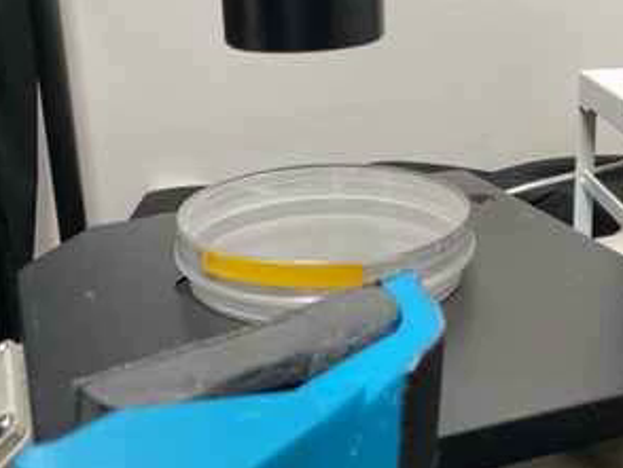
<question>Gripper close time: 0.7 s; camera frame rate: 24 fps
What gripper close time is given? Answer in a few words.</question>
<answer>0.7 s</answer>
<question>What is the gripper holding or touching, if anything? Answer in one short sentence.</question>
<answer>The gripper's tip appears to be at the near edge of a clear dish, but it isn't clear whether it is touching it.</answer>
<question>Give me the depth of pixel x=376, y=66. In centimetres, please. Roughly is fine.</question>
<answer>86 cm.</answer>
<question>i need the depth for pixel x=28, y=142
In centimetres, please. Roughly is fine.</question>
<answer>92 cm.</answer>
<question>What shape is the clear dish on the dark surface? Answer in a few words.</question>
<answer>Round and shallow</answer>
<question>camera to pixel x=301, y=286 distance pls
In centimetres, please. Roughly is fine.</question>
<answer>25 cm.</answer>
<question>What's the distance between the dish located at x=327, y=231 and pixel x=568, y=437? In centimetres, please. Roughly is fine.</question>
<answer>9 cm.</answer>
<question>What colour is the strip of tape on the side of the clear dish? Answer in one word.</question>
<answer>Yellow</answer>
